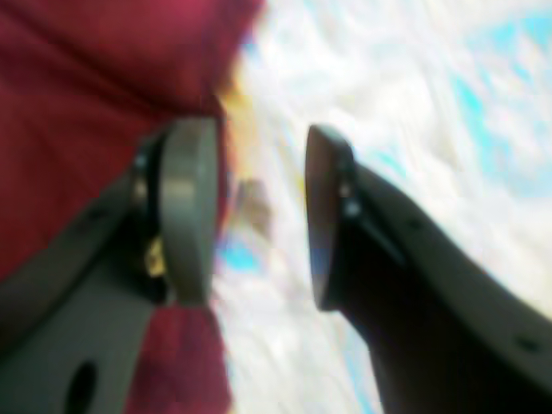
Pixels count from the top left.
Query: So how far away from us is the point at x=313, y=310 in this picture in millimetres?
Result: 204
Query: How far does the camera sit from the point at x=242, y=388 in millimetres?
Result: 202
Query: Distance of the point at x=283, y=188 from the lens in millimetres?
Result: 201
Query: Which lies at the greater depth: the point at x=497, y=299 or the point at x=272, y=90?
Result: point at x=272, y=90
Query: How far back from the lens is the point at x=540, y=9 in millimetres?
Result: 214
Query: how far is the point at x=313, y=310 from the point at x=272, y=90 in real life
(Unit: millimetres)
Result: 103
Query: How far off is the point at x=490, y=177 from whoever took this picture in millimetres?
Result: 213
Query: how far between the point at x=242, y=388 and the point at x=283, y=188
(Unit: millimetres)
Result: 92
